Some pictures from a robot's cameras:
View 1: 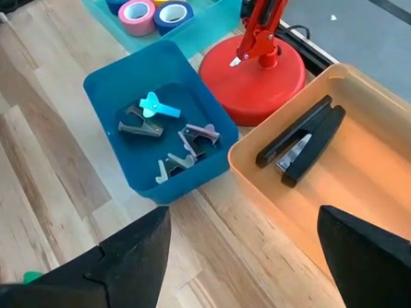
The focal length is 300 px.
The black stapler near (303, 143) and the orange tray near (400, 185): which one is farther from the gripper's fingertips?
the orange tray
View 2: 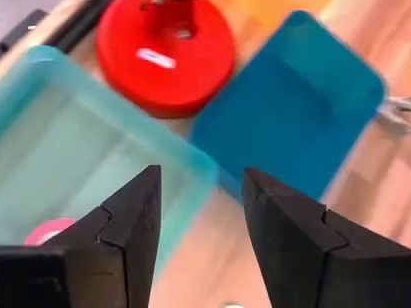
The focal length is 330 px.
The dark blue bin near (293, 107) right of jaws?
yes
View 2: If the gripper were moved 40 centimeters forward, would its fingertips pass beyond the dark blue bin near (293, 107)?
yes
